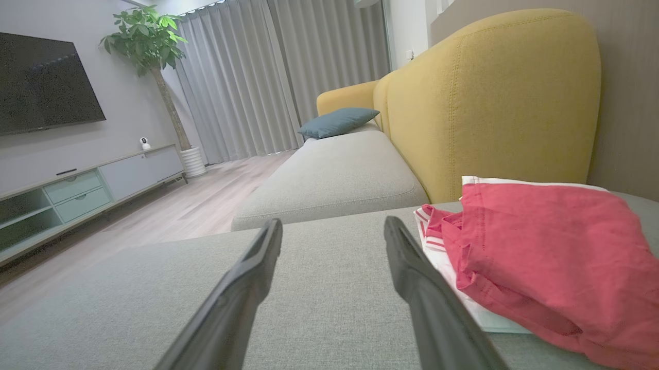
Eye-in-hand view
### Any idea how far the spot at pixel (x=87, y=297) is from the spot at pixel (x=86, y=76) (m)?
around 3.0 m

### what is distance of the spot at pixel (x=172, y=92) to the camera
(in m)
around 3.4 m

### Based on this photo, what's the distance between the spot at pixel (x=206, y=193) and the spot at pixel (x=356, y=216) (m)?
around 2.3 m

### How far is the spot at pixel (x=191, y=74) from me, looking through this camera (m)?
around 3.6 m

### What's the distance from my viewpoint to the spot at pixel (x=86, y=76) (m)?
around 2.3 m

